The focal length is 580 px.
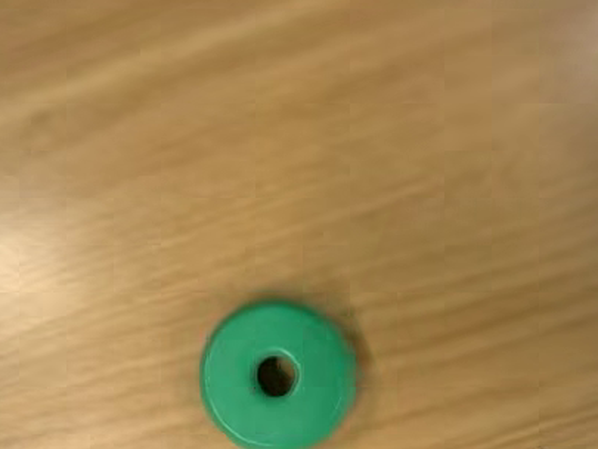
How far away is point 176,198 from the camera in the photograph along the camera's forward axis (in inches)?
9.60

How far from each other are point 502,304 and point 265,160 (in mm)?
112

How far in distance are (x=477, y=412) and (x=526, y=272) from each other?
0.190 ft

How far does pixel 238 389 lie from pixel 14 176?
0.141 m

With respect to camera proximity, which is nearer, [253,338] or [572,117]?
[253,338]

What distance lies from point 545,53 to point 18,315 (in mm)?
248

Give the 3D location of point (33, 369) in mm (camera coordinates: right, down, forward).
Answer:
(-112, 61, 229)

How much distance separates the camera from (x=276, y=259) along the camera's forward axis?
236 mm

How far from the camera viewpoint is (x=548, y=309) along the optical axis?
0.228 meters

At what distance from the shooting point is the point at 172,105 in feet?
0.833

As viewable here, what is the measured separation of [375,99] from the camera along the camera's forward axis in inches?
9.87

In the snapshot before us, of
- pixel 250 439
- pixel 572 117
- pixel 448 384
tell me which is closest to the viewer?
pixel 250 439

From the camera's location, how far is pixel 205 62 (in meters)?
0.258

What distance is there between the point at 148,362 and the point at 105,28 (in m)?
0.154

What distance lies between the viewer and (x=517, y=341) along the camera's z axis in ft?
0.739

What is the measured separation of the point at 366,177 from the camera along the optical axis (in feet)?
0.797

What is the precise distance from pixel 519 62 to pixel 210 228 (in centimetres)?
14.6

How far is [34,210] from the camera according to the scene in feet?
0.805

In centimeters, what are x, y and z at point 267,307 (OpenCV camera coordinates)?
(-1.2, 3.1, 21.2)

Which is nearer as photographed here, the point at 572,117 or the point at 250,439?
the point at 250,439

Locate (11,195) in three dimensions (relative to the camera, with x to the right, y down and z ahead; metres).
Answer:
(-0.129, -0.013, 0.247)

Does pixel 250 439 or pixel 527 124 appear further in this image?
pixel 527 124

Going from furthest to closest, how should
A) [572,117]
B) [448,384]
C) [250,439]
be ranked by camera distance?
[572,117] > [448,384] > [250,439]
